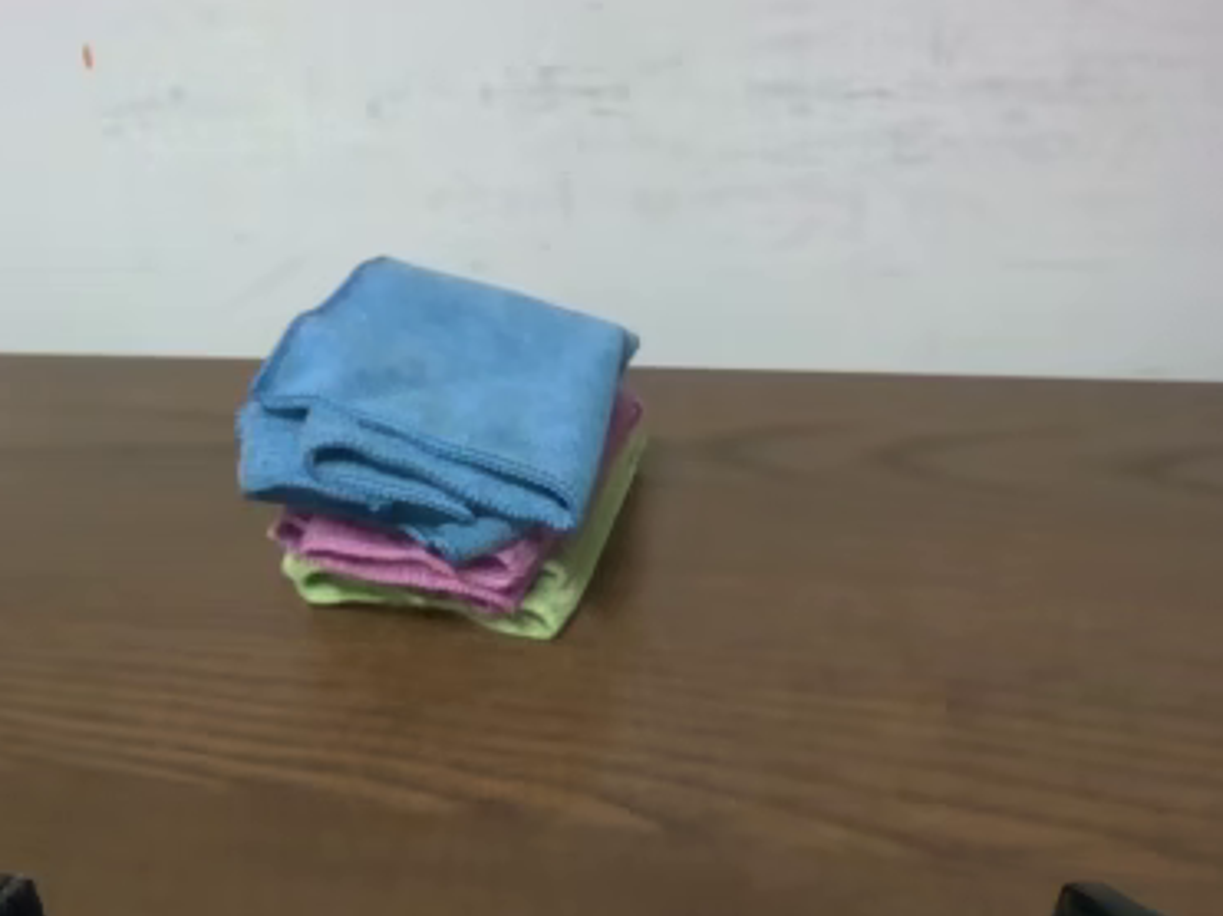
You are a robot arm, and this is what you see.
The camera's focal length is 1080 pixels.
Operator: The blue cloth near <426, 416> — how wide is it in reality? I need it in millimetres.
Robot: Around 128 millimetres.
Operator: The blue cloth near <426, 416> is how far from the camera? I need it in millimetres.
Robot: Around 376 millimetres.
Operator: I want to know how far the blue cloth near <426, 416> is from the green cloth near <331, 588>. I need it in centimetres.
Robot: Around 9.0 centimetres.
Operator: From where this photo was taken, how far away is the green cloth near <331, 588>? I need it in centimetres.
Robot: Around 42.6 centimetres.
